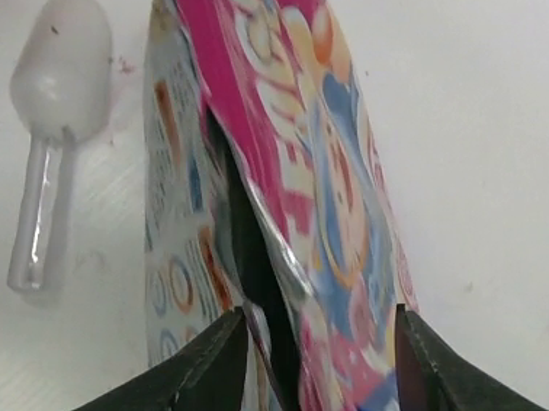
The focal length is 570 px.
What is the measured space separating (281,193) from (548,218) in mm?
395

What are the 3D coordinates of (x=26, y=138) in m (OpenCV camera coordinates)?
(-0.180, -0.048, 0.444)

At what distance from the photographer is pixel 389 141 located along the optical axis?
1.553 ft

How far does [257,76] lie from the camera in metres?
0.17

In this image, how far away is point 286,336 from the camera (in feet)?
0.50

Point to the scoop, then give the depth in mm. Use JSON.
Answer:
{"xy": [54, 115], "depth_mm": 424}

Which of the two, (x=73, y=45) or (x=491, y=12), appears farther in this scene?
(x=491, y=12)

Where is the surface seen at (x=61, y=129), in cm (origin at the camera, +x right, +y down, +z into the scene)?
(-15.0, -5.3, 43.0)

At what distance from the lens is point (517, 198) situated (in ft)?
1.56

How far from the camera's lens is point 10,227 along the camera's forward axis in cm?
42.9

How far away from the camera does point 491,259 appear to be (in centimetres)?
46.0

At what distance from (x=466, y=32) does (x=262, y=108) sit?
0.41m

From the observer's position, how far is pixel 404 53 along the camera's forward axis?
495 mm

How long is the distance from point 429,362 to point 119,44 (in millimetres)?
424

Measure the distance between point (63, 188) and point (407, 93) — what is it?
0.932ft

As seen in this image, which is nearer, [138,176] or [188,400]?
[188,400]

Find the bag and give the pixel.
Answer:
[312, 262]

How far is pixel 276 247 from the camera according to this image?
0.15m

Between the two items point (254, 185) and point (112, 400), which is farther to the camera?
point (254, 185)
